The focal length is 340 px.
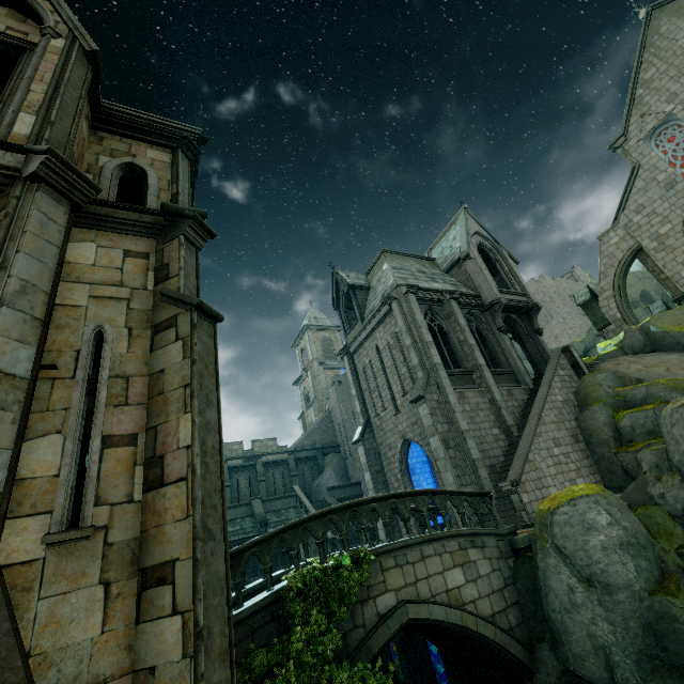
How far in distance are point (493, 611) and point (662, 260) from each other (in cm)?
2371

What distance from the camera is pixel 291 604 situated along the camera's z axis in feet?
23.4

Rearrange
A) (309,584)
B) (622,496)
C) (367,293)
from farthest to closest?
(367,293)
(622,496)
(309,584)

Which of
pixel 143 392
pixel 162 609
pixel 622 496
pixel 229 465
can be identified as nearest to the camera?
pixel 162 609

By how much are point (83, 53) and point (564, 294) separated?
60.7 meters

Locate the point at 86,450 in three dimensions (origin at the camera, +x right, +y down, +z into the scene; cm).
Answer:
(-579, 246, 774)

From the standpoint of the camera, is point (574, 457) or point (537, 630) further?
point (574, 457)

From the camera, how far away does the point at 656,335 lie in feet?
62.1

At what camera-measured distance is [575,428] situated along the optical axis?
15.8 m

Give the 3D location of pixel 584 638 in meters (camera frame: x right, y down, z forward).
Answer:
(5.73, 7.03, 8.10)

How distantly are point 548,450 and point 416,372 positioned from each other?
6.56 m

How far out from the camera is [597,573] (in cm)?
846

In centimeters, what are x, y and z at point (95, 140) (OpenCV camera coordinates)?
(-698, -571, 970)

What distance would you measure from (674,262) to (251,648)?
28.5 m

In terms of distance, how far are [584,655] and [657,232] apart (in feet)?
80.2

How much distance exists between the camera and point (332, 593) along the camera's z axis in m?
7.61

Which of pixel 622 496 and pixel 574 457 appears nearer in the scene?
pixel 622 496

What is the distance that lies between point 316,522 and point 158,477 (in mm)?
5231

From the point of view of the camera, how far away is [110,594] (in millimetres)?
4031

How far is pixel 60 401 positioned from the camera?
485 centimetres

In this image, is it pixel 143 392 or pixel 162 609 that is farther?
pixel 143 392

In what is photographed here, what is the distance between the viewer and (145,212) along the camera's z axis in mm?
6910

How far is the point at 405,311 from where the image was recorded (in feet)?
62.2
